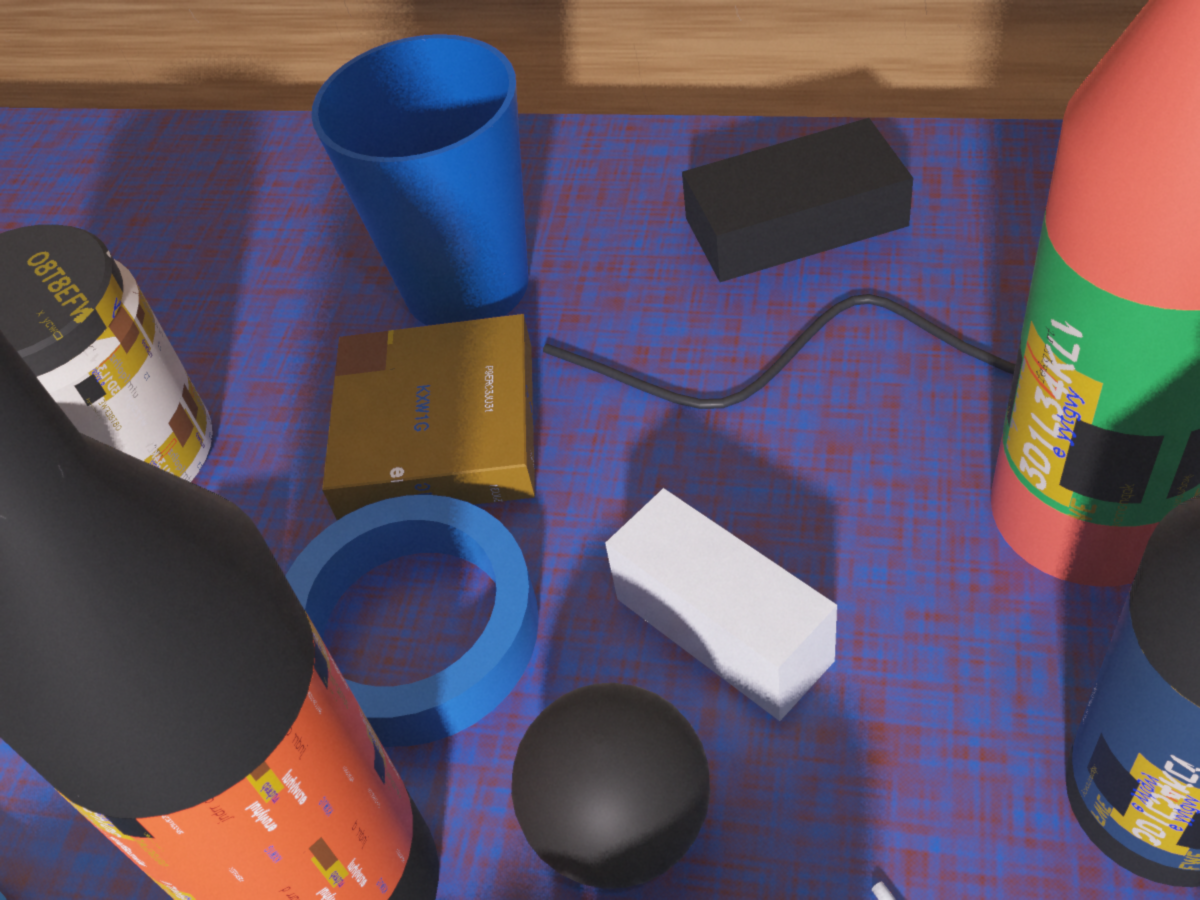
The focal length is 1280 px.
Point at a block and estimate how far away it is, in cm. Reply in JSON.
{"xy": [797, 199], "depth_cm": 60.4}
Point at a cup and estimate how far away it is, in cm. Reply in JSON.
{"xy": [442, 195], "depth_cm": 54.3}
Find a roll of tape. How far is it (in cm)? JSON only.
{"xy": [416, 534], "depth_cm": 52.8}
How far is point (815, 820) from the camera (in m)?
0.446
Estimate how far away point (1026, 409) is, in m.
0.452
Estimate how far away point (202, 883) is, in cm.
34.7
